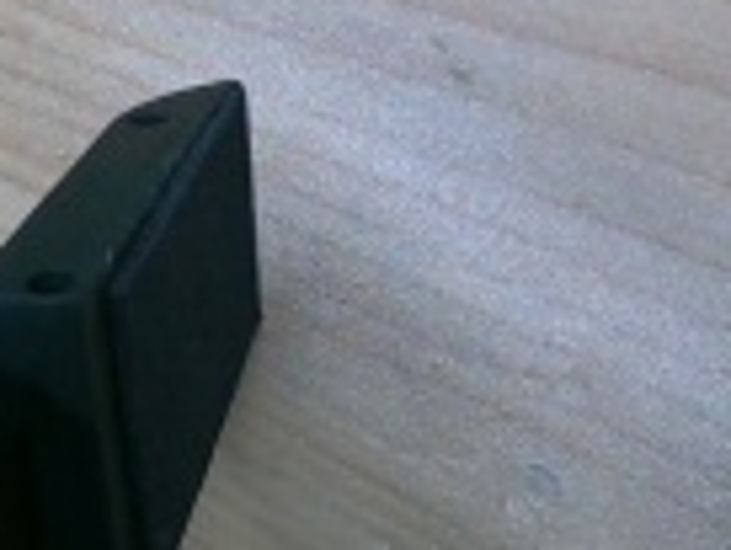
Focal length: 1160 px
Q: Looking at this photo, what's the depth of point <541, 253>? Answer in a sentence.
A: From the lens, point <541, 253> is about 10.9 cm away.
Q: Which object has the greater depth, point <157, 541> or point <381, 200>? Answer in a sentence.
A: When point <157, 541> and point <381, 200> are compared by camera distance, the farther is point <381, 200>.
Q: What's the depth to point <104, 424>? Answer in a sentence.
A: In camera coordinates, point <104, 424> has a depth of 6.9 cm.
